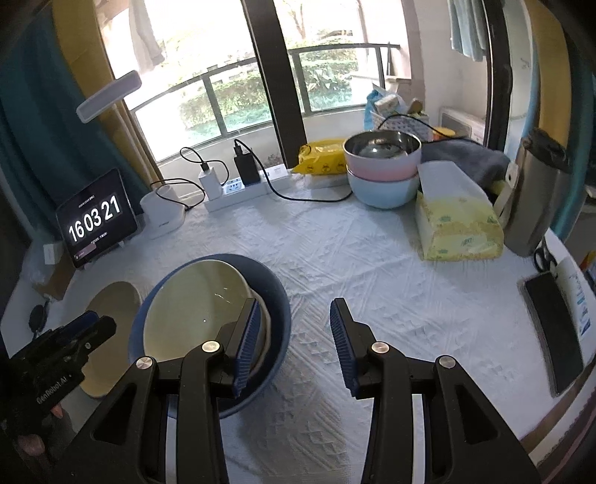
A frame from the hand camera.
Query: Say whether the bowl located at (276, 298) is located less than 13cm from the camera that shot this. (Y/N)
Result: N
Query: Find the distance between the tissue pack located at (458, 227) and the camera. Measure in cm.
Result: 22.3cm
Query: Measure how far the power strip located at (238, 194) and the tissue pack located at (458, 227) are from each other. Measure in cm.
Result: 38.9cm
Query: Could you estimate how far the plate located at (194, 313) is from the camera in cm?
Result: 17.7cm
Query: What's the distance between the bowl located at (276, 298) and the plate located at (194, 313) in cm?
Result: 7.4cm
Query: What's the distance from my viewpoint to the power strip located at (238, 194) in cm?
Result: 44.6cm
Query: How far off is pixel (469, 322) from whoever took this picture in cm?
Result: 18.4cm
